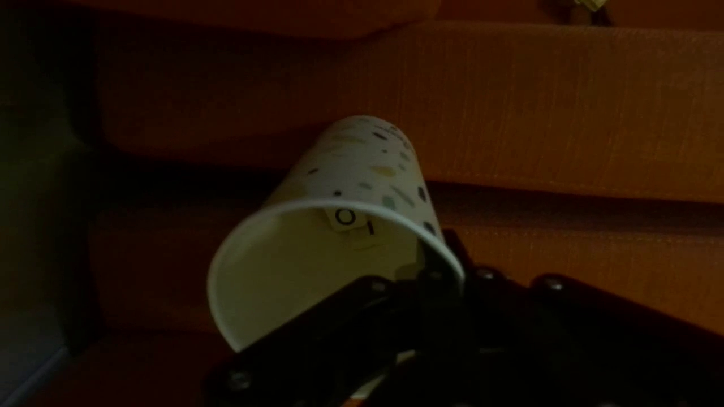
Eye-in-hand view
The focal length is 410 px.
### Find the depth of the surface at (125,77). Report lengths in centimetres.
22.7 cm

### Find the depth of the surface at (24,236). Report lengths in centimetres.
25.3 cm

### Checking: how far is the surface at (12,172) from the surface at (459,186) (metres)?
0.264 m

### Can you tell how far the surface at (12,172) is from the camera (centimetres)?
24.3 cm

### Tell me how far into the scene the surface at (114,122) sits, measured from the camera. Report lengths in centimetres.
23.8 cm

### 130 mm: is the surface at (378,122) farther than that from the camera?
Yes

